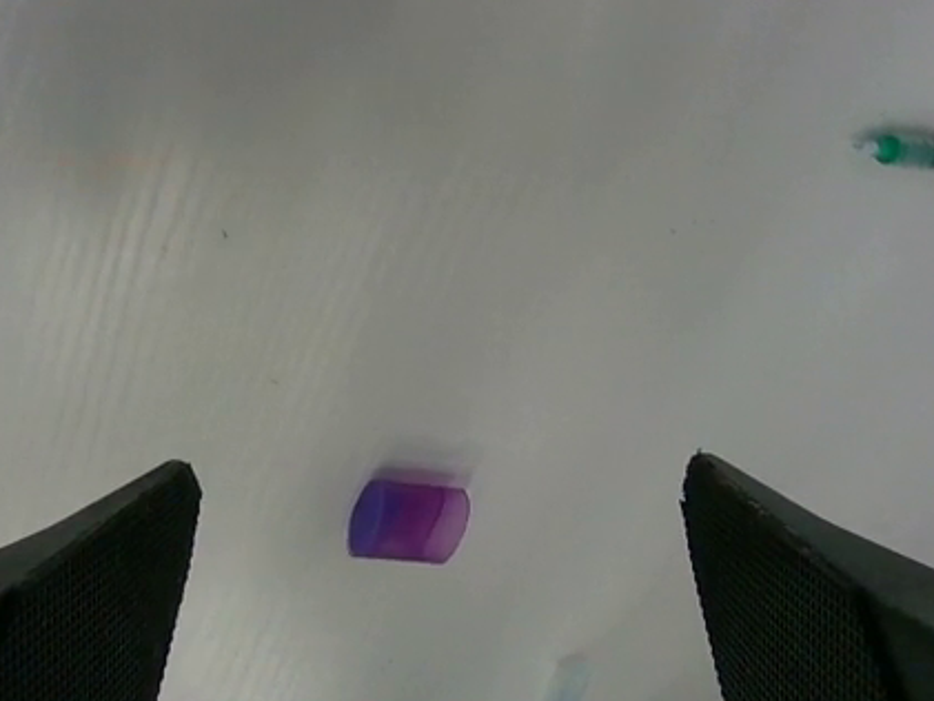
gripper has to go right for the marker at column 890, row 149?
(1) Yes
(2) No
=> 1
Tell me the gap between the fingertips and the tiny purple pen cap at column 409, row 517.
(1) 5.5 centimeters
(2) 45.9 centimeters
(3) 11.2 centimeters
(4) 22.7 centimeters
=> 3
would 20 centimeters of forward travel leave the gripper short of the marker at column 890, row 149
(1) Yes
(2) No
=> 2
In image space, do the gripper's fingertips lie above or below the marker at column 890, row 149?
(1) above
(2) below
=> 2
